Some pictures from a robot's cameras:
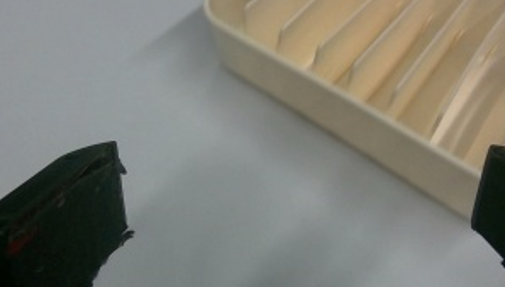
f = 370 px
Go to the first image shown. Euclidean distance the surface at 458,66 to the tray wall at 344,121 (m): 0.11
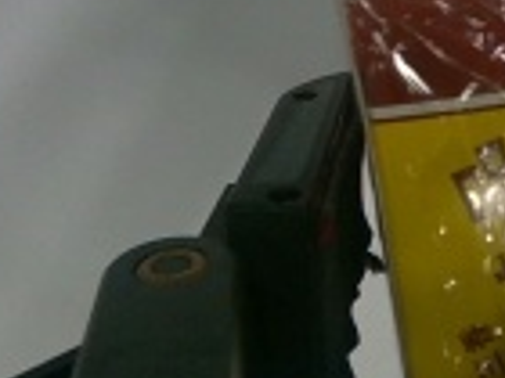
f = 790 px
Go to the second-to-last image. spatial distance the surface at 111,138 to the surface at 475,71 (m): 0.25
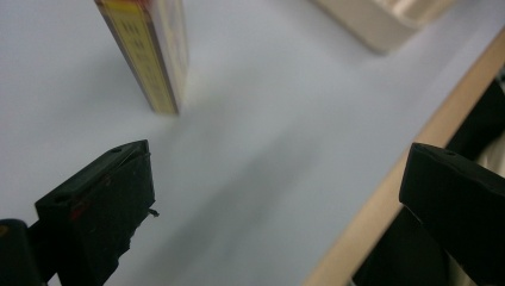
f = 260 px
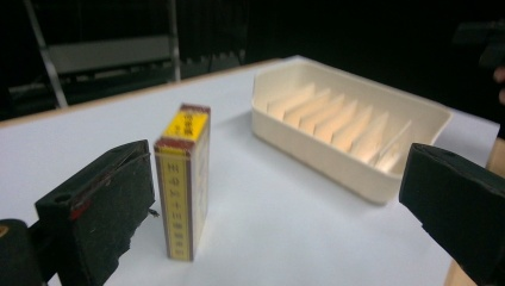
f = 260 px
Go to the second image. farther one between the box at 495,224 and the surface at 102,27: surface at 102,27
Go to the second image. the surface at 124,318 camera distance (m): 0.07
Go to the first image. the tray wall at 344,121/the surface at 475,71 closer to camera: tray wall at 344,121
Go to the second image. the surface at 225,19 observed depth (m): 0.19
